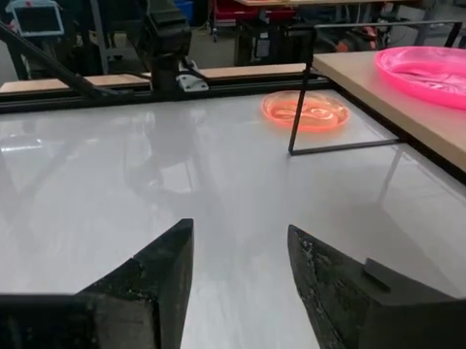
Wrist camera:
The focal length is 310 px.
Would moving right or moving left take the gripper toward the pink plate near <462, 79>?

right

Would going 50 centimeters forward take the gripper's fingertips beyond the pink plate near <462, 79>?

yes

